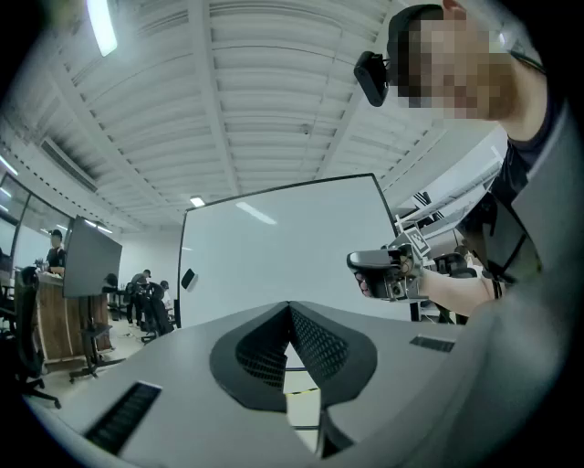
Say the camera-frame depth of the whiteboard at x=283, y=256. approximately 0.61 metres
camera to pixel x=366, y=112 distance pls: approximately 1.30 metres
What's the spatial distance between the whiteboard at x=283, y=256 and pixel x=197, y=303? approximately 0.52 metres
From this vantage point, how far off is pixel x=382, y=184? approximately 2.71 metres
